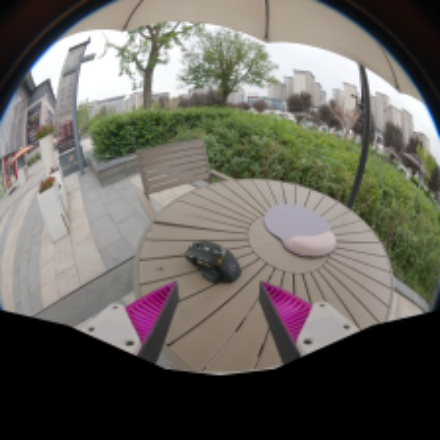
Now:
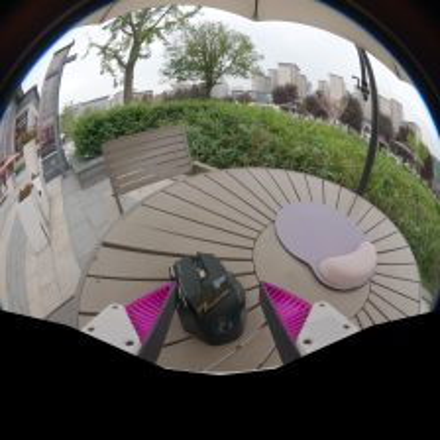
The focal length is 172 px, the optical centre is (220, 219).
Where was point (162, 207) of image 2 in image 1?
[192, 203]
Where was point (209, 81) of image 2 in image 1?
[225, 89]
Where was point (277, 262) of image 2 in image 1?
[261, 236]
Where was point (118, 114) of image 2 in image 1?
[139, 119]
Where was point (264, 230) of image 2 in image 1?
[256, 219]
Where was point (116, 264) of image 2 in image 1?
[166, 233]
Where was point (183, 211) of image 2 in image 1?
[207, 206]
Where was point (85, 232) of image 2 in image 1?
[106, 226]
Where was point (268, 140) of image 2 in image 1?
[277, 152]
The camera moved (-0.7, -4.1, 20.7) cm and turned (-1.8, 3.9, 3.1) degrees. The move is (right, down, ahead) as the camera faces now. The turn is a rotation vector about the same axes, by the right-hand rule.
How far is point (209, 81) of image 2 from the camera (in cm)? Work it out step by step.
Same point in image 1: (225, 89)
Lens distortion: too large to triangulate
Depth ≈ 436.1 cm
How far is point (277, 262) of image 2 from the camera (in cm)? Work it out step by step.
Same point in image 1: (261, 236)
Lens distortion: small
Without the rotation = (261, 236) rotated by (1.8, -3.9, -3.1) degrees = (249, 228)
Parallax in y = 228 - 262 = -34 px
Pixels from centre = 228 - 219 = 9 px
Depth = (focal length · move down - pixels from centre · move ahead) / parallax = (172 · (-4.1) - 9 · 20.7) / (-34) = (-705.2 - 186.3) / (-34) = -891.5 / (-34) = 26.2 cm
